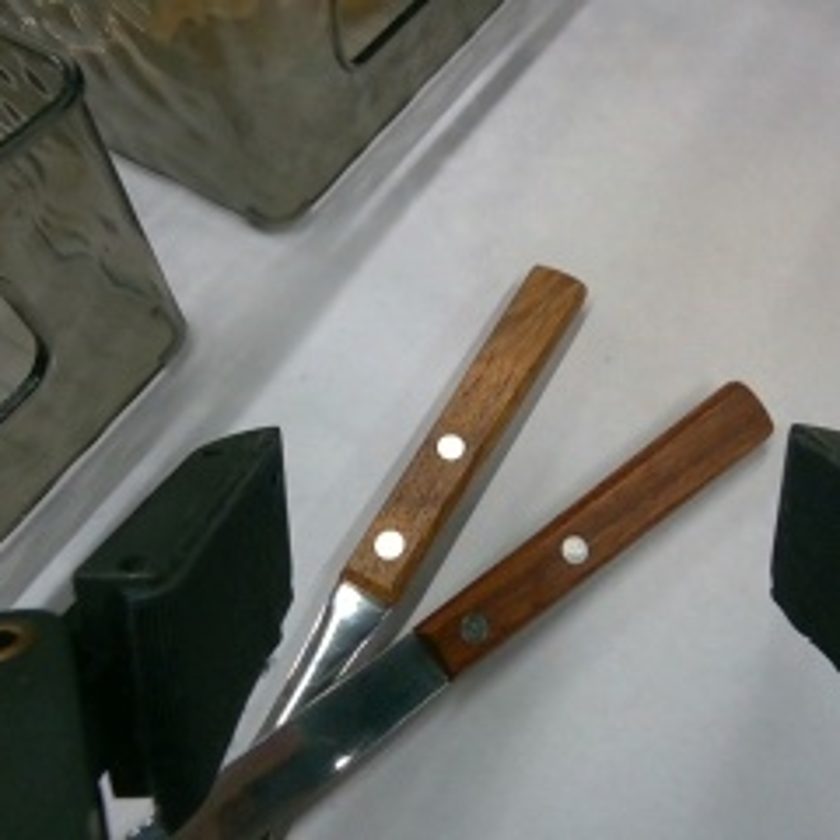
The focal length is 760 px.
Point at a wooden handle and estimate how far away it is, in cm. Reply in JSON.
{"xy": [705, 442], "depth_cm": 17.7}
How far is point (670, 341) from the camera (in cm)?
20.3
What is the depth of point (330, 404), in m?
0.190
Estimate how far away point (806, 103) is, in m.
0.251
